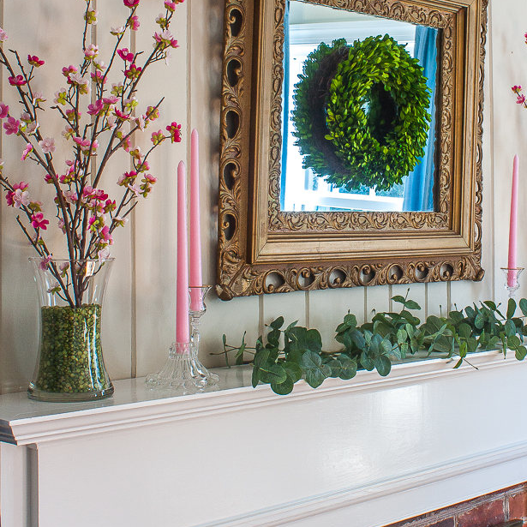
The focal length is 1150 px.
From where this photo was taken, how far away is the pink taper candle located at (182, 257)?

Approx. 5.3ft.

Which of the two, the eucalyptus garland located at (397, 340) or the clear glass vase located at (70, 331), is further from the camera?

The eucalyptus garland.

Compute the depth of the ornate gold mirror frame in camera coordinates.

Approx. 6.0ft.

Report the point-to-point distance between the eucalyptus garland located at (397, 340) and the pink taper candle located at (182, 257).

Approx. 1.4ft.

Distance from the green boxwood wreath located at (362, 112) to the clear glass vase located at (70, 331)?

Approx. 2.2ft.

